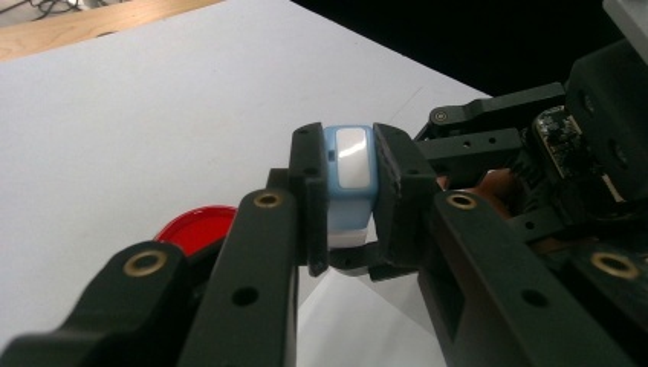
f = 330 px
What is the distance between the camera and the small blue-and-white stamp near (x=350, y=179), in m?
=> 0.099
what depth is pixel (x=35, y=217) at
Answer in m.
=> 0.204
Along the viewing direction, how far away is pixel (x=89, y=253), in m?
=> 0.197
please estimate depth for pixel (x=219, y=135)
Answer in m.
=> 0.285
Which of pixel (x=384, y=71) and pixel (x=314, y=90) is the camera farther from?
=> pixel (x=384, y=71)
